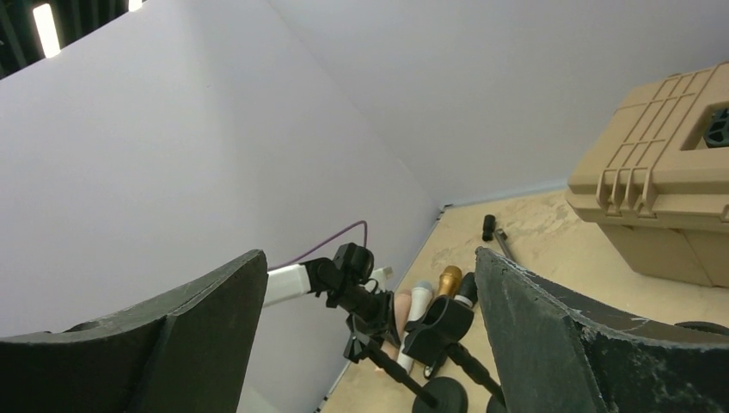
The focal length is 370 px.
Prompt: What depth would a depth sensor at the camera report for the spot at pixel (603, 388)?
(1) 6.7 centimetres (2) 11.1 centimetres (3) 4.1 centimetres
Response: 1

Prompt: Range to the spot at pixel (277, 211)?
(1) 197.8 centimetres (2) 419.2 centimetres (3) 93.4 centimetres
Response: 3

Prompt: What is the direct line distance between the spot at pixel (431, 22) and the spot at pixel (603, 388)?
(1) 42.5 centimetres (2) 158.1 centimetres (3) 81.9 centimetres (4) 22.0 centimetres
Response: 3

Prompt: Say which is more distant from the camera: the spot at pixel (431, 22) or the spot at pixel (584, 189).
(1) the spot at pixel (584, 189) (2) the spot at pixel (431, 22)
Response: 2

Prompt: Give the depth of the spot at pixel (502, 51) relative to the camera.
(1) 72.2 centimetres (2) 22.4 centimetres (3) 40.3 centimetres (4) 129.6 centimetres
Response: 1

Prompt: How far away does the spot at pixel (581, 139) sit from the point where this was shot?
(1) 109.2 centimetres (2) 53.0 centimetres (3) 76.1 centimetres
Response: 3

